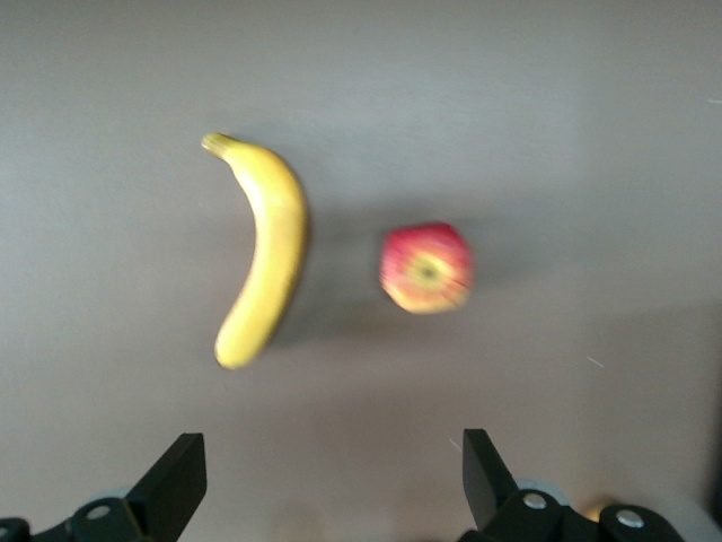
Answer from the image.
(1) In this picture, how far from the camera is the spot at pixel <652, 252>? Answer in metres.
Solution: About 0.356 m.
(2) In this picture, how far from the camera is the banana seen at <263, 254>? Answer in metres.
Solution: About 0.336 m.
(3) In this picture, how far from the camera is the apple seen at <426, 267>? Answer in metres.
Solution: About 0.307 m.
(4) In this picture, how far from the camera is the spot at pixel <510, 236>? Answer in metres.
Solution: About 0.357 m.
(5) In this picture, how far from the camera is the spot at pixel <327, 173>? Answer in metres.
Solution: About 0.351 m.
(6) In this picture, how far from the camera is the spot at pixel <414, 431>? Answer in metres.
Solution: About 0.403 m.
